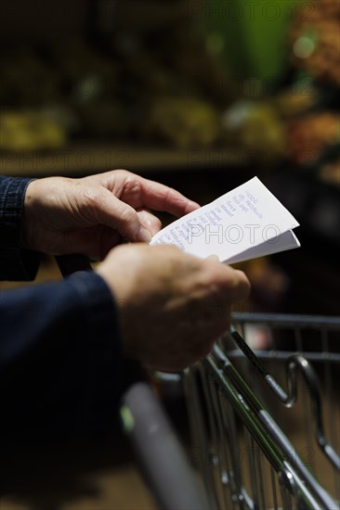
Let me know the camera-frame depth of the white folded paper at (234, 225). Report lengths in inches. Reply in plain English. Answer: The white folded paper at (234, 225) sits 36.0 inches from the camera.
